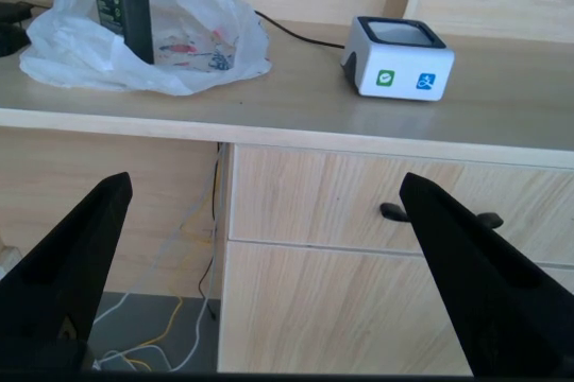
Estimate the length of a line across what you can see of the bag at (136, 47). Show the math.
True span ~ 28.2 cm
Edges: (30, 47), (267, 47)
Span in the image = 267 - 30 = 237 px
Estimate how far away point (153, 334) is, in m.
1.110
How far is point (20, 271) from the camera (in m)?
0.081
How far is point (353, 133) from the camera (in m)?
0.331
